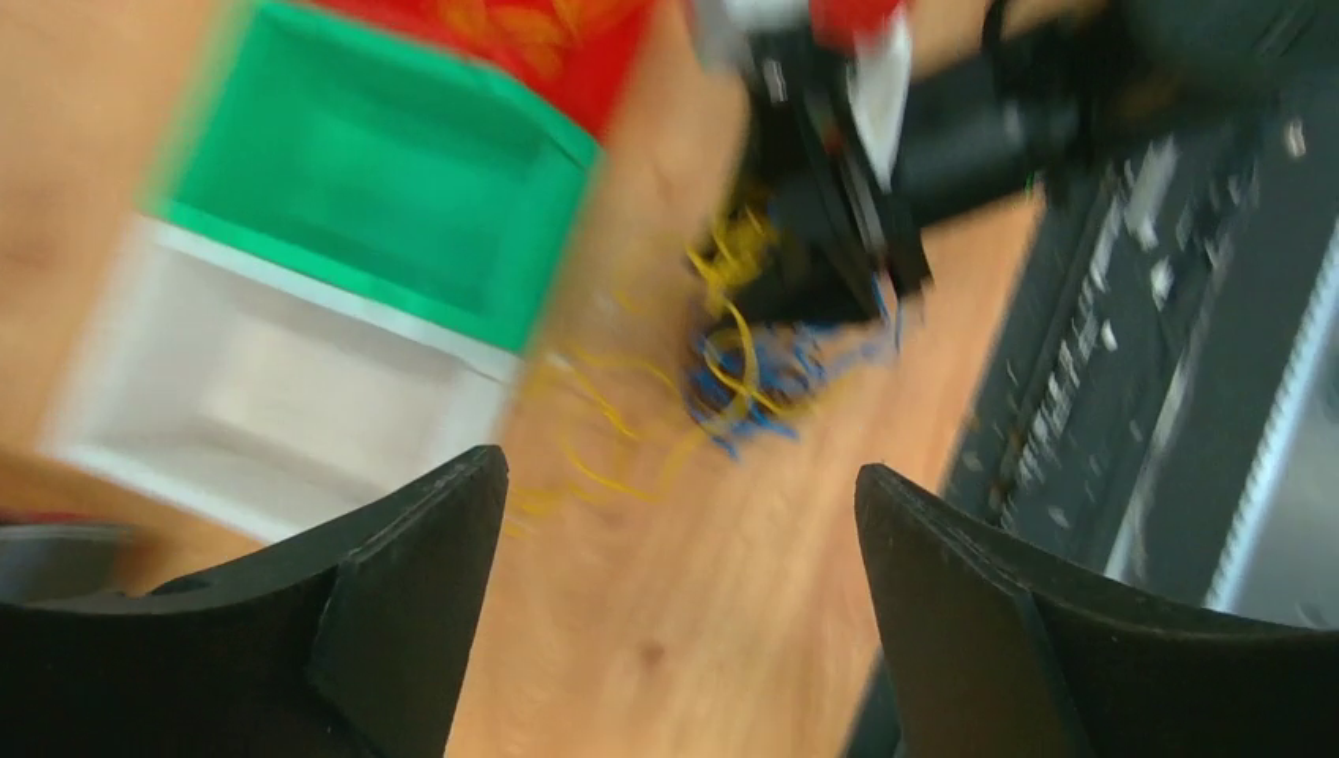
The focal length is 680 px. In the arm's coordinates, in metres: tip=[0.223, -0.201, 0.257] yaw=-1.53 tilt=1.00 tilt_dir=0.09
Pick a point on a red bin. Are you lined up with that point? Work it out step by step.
Red bin: pixel (564, 43)
Going straight down, the gripper lands at: (718, 471)
Gap right in the picture ≈ -0.090 m
Gap up in the picture ≈ 0.245 m
Picture right, in the arm's axes = (cos(yaw), sin(yaw)) = (cos(-1.53), sin(-1.53)) = (0.041, -0.999)
Picture up, in the arm's axes = (-sin(yaw), cos(yaw)) = (0.999, 0.041)
Move = gap right · picture right + gap up · picture up = -0.090 · (0.041, -0.999) + 0.245 · (0.999, 0.041) = (0.241, 0.100) m
New position = tip + move = (0.223, -0.201) + (0.241, 0.100) = (0.464, -0.101) m
Distance to move = √(0.241² + 0.100²) = 0.261 m
Lined up (within 0.02 m)? 0.261 ≥ 0.02, so no
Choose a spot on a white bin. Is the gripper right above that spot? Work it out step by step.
White bin: pixel (272, 398)
Going straight down, the gripper lands at: (718, 471)
Gap right in the picture ≈ -0.260 m
Gap up in the picture ≈ 0.039 m
Picture right, in the arm's axes = (cos(yaw), sin(yaw)) = (cos(-1.53), sin(-1.53)) = (0.041, -0.999)
Picture up, in the arm's axes = (-sin(yaw), cos(yaw)) = (0.999, 0.041)
Move = gap right · picture right + gap up · picture up = -0.260 · (0.041, -0.999) + 0.039 · (0.999, 0.041) = (0.028, 0.261) m
New position = tip + move = (0.223, -0.201) + (0.028, 0.261) = (0.251, 0.060) m
Distance to move = √(0.028² + 0.261²) = 0.262 m
Lined up (within 0.02 m)? 0.262 ≥ 0.02, so no
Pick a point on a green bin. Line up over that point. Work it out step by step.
Green bin: pixel (387, 169)
Going straight down, the gripper lands at: (718, 471)
Gap right in the picture ≈ -0.195 m
Gap up in the picture ≈ 0.173 m
Picture right, in the arm's axes = (cos(yaw), sin(yaw)) = (cos(-1.53), sin(-1.53)) = (0.041, -0.999)
Picture up, in the arm's axes = (-sin(yaw), cos(yaw)) = (0.999, 0.041)
Move = gap right · picture right + gap up · picture up = -0.195 · (0.041, -0.999) + 0.173 · (0.999, 0.041) = (0.165, 0.202) m
New position = tip + move = (0.223, -0.201) + (0.165, 0.202) = (0.388, 0.001) m
Distance to move = √(0.165² + 0.202²) = 0.261 m
Lined up to begin with (within 0.02 m)? 0.261 ≥ 0.02, so no
